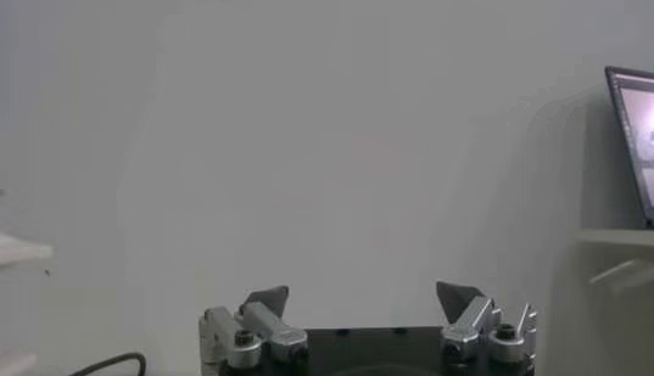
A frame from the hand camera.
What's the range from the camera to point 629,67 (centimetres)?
That's 67.9 cm.
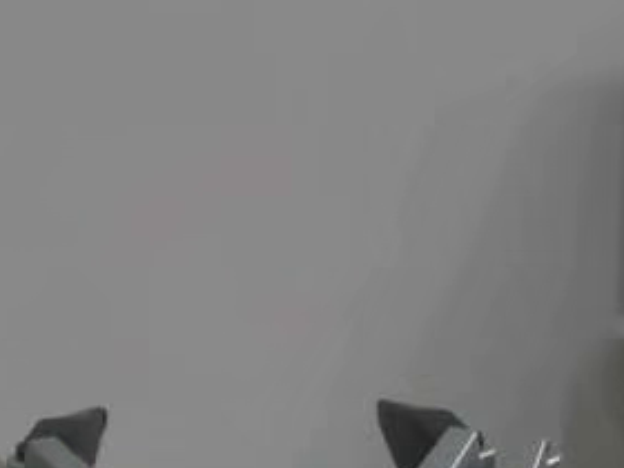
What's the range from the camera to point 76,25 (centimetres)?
That's 55.8 cm.
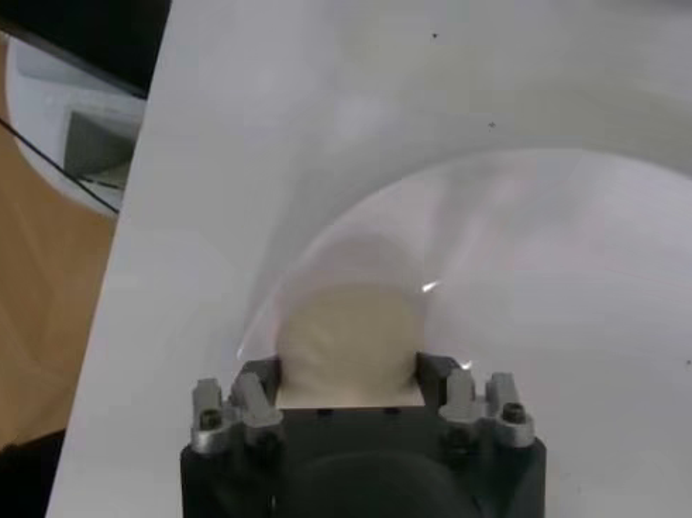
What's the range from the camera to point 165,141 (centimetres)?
That's 27.8 cm.
